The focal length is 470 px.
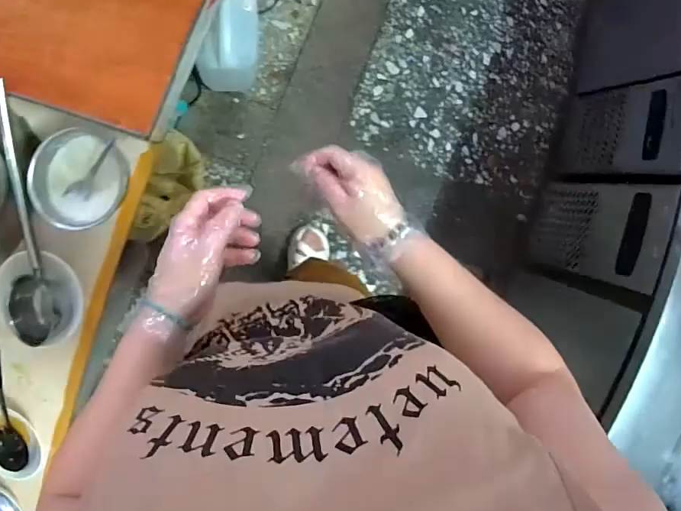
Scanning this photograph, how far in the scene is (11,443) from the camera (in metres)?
0.709

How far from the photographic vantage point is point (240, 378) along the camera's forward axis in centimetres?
28.2

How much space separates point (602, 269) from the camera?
1.025 m

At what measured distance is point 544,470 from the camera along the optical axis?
0.217 metres

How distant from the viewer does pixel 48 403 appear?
739 mm

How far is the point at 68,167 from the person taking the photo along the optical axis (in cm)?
68.2

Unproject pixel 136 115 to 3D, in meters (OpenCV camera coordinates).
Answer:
(-0.279, -0.200, 0.593)

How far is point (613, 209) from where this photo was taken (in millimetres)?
1059

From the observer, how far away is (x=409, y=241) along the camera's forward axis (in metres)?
0.438

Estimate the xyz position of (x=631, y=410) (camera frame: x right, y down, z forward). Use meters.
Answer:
(0.645, 0.314, 0.826)

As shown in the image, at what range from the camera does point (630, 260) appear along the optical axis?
951 mm

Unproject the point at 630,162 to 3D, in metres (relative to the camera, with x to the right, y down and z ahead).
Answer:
(0.767, -0.236, 1.035)

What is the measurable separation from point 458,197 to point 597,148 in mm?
499
